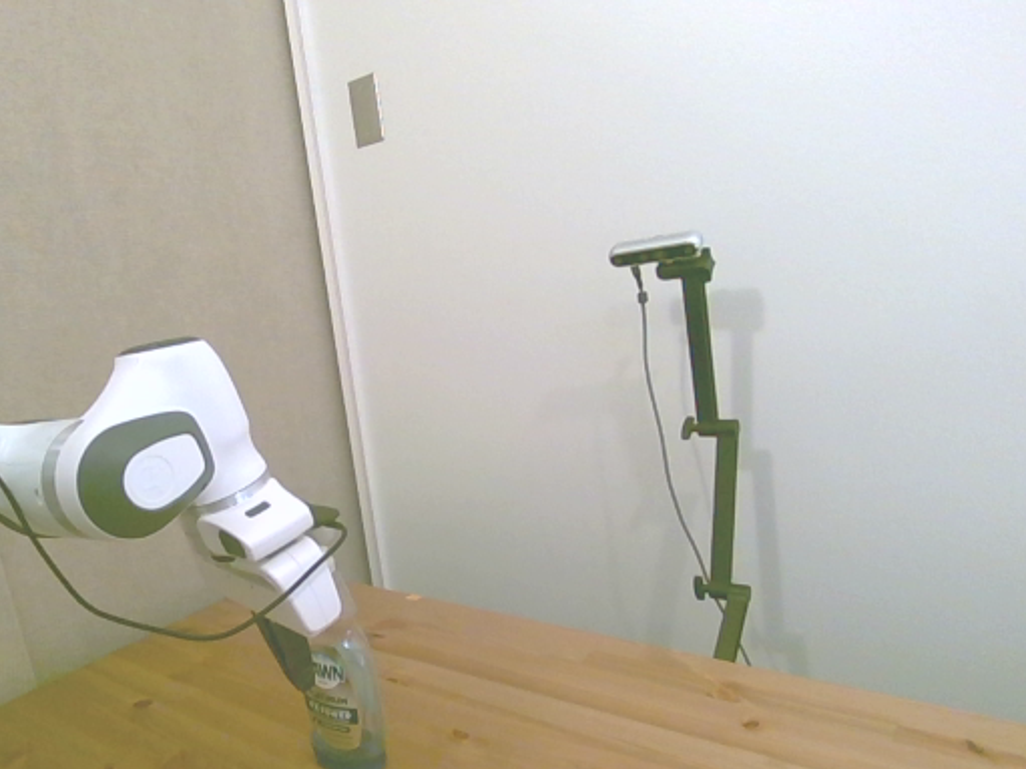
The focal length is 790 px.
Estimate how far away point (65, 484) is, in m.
0.56
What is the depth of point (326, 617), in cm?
64.5
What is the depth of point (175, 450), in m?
0.58
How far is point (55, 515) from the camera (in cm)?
57.9
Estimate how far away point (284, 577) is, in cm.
62.4
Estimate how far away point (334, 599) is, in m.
0.65
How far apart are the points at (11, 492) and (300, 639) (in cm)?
27.4
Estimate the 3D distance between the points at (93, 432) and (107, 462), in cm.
2.7
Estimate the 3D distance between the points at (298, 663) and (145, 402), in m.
0.29
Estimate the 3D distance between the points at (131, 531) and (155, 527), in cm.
1.8
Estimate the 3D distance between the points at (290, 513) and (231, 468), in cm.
6.0
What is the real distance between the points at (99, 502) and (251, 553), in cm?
12.1
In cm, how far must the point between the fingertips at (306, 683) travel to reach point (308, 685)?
1.3
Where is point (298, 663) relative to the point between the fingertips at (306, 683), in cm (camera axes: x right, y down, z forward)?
-0.4, -2.6, -2.9
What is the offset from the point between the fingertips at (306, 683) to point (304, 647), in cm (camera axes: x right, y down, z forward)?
0.2, -4.1, -2.9
